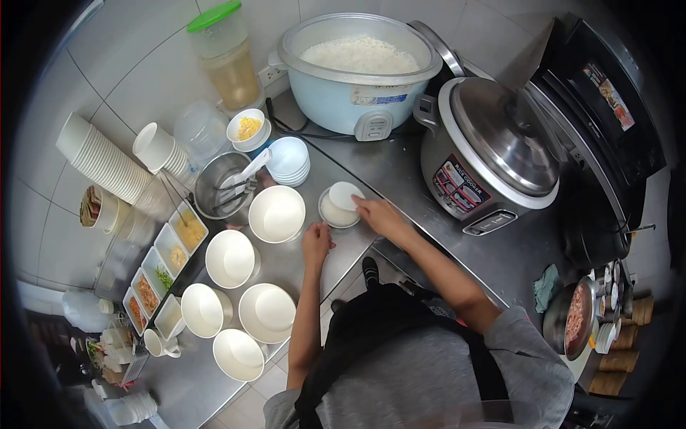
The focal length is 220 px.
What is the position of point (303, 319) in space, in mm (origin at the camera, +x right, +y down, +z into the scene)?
(-89, 192, 383)

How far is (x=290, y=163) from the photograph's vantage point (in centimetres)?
51.6

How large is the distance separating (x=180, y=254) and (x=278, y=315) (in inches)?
12.75

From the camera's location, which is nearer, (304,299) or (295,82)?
(304,299)

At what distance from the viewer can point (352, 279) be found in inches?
52.13

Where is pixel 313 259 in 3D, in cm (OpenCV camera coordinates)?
(-7.2, 8.2, 43.1)

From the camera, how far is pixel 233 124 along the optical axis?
479 mm

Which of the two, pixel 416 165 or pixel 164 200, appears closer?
pixel 164 200

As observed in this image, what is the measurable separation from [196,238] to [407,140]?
2.195 feet

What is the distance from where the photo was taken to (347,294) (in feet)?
4.352

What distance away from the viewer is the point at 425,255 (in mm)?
371

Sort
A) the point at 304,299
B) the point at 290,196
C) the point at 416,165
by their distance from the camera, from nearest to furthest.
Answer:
the point at 304,299 → the point at 290,196 → the point at 416,165

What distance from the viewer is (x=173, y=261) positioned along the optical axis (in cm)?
45.3

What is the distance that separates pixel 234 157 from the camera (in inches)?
19.11

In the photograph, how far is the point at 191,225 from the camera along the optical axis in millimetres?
472

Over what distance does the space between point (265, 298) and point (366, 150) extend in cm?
51.0

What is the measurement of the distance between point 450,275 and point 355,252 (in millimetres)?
262

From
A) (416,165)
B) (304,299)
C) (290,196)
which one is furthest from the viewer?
(416,165)

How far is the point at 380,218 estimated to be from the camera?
42.5cm

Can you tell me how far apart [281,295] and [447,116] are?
51.4cm

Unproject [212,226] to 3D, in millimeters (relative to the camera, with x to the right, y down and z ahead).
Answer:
(-335, 20, 460)

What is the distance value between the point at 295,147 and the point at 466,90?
1.403 ft
